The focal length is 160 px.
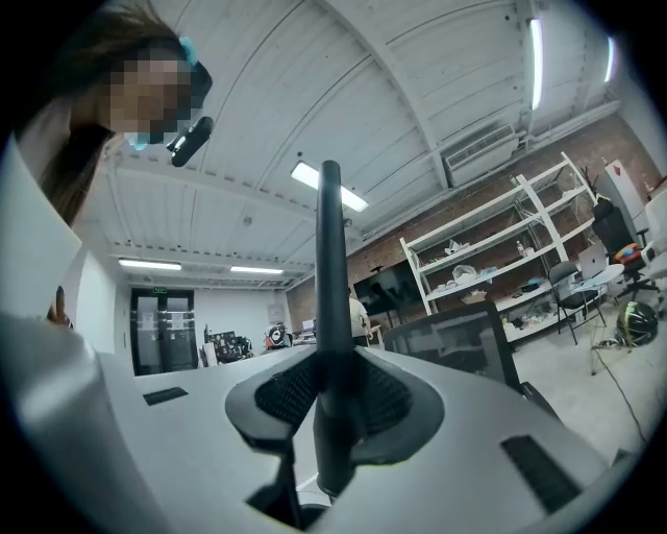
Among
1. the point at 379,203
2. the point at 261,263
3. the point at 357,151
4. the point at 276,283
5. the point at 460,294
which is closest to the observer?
the point at 357,151

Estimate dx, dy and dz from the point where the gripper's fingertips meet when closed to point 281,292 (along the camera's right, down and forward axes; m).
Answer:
(-2.109, 0.774, 5.684)

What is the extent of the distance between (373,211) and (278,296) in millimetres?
4379

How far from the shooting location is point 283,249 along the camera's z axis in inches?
147.50

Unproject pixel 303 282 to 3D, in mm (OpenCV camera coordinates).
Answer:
(-1136, 381, 5225)

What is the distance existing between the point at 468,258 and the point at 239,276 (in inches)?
211.95

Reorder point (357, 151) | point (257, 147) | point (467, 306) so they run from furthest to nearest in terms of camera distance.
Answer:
point (357, 151)
point (257, 147)
point (467, 306)

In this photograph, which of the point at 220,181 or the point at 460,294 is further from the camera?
the point at 460,294

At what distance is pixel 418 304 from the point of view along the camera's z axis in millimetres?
2479

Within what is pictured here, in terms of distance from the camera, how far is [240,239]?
289.6 cm

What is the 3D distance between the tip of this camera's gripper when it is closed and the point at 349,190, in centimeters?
220.8

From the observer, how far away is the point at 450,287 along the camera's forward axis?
1.991 m

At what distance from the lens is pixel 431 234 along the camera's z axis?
86.16 inches

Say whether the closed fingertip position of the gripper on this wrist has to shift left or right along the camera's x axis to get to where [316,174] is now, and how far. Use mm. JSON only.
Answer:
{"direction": "left", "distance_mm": 234}

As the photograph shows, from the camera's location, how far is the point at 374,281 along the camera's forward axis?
3.012 meters

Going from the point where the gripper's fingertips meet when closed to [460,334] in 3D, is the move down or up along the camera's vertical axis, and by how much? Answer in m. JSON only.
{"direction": "down", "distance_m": 0.195}

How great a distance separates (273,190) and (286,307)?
4.415 metres

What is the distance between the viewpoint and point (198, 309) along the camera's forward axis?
3.686 m

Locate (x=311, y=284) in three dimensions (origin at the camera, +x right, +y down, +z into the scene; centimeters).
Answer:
(-84.1, 42.6, 494.7)

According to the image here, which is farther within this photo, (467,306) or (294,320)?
(294,320)

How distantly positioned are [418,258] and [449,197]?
1.368 metres

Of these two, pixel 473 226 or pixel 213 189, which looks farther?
pixel 473 226

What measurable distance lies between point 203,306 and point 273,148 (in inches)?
183.99

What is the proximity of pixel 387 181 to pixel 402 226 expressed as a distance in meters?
1.113

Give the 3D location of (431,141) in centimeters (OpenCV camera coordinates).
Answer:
(126.5, -174.0, 158.6)

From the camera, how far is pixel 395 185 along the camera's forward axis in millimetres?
2565

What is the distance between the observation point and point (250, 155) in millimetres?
1491
